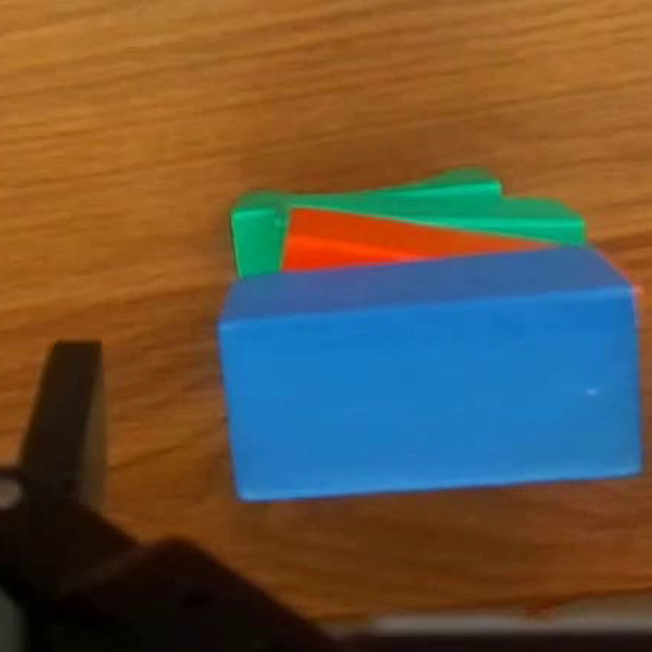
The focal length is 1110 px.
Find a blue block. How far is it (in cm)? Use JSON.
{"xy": [435, 373], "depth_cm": 17.9}
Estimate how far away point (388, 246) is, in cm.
20.3
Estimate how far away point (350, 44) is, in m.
0.274
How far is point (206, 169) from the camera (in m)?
0.284
